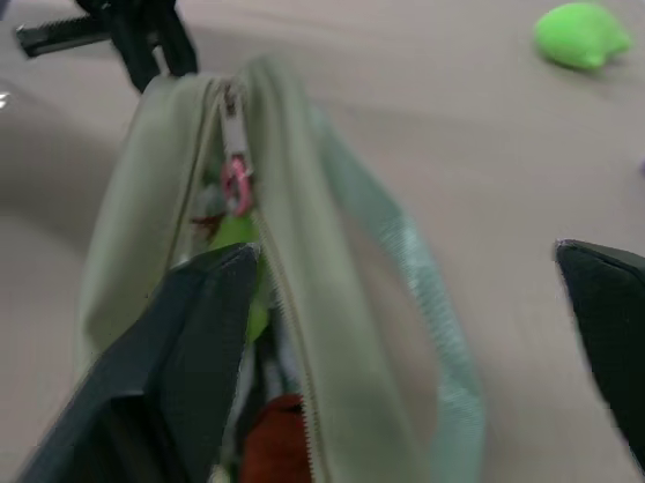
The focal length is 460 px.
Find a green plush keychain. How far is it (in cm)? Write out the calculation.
Position in the image: (579, 35)
Opposite edges: (546, 57), (612, 16)
Apparent span = sqrt((612 - 546)^2 + (57 - 16)^2) = 78 px
Real span ≈ 8.9 cm
Depth = focal length * real span / apparent span = 460 * 8.9 / 78 = 52.5 cm
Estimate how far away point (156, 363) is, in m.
0.060
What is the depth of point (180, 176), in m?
0.162
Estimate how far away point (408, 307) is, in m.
0.307
